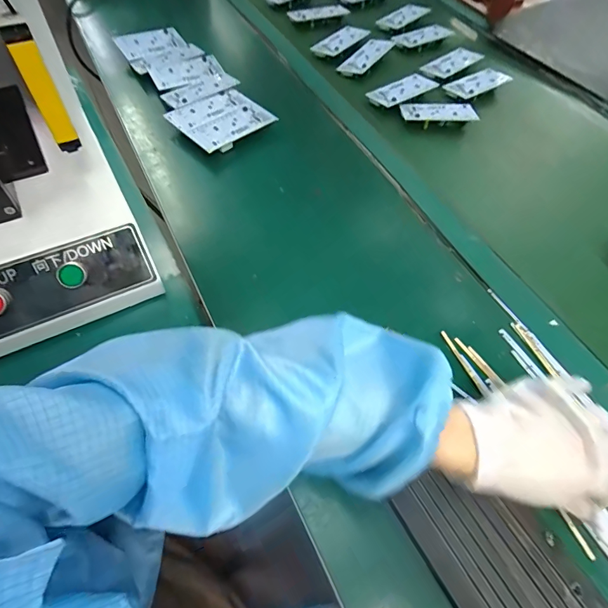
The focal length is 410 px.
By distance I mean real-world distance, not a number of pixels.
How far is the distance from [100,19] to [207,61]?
0.363 meters

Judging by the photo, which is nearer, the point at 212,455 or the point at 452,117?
the point at 212,455

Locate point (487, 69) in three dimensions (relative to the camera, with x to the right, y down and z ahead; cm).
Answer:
(32.6, -41.5, 72.9)

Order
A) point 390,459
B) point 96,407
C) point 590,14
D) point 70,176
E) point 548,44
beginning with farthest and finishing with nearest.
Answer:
point 590,14, point 548,44, point 70,176, point 390,459, point 96,407

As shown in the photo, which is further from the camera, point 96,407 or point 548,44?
point 548,44

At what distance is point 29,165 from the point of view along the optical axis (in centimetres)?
47.3

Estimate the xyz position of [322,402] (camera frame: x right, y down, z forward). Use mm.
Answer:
(14, 71, 298)

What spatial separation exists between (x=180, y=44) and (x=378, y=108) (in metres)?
0.351

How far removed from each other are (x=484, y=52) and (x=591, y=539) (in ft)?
2.616

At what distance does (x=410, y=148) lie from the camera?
636 millimetres

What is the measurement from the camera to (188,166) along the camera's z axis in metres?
0.561

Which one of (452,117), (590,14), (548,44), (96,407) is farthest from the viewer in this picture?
(590,14)

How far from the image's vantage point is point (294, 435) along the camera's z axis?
0.960 feet

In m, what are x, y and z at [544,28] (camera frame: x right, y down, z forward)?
(0.503, -0.576, 0.860)

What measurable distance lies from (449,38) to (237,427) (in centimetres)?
85.8

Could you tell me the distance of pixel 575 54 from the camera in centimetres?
79.2

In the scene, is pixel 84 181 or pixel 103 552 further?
pixel 84 181

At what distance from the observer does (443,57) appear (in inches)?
29.31

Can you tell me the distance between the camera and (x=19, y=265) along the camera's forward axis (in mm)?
427

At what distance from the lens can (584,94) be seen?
709 millimetres

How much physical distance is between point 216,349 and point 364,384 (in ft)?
0.393

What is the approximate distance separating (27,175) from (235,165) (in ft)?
0.817

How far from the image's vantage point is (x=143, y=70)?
0.685 meters
